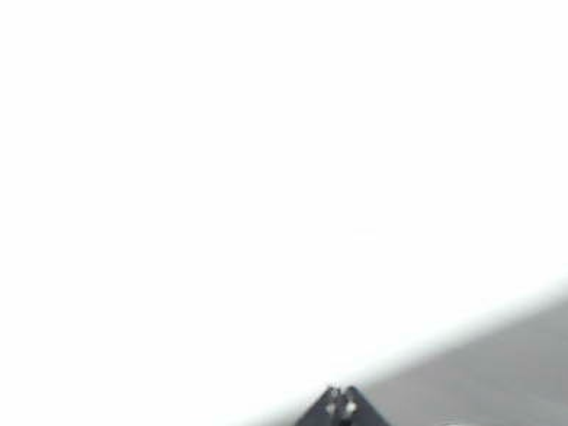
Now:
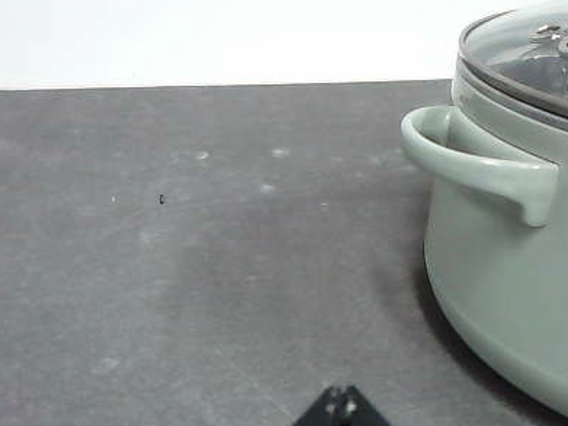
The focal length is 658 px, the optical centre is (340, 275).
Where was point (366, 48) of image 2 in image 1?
[216, 386]
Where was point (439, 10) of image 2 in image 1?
[266, 337]
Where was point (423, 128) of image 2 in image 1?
out of view
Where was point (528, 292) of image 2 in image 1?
out of view
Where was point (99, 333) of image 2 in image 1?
out of view
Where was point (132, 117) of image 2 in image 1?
out of view
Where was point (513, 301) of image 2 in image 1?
out of view
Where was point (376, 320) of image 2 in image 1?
out of view
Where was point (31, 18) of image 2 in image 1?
out of view
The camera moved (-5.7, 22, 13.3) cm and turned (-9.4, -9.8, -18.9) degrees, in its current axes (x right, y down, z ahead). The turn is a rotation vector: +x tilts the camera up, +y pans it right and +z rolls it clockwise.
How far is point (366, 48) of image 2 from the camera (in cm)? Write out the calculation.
Same point in image 1: (216, 386)
Lens distortion: small
With the camera's turn undone = (216, 386) rotated by (9.4, 9.8, 18.9) degrees = (318, 251)
Disparity in y = 251 − 48 = 203 px
Pixels from centre = 251 − 275 = -24 px
Depth = (focal length × move down − pixels from centre × move ahead) ÷ disparity = (658 × 22 − (-24) × 13.3) ÷ 203 = (14476 − (-319.2)) ÷ 203 = 14795.2 ÷ 203 = 72.9 cm
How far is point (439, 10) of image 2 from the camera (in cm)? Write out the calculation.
Same point in image 1: (266, 337)
Lens distortion: small
With the camera's turn undone = (266, 337) rotated by (9.4, 9.8, 18.9) degrees = (379, 222)
Disparity in y = 222 − 10 = 212 px
Pixels from centre = 222 − 275 = -53 px
Depth = (focal length × move down − pixels from centre × move ahead) ÷ disparity = (658 × 22 − (-53) × 13.3) ÷ 212 = (14476 − (-704.9)) ÷ 212 = 15180.9 ÷ 212 = 71.6 cm
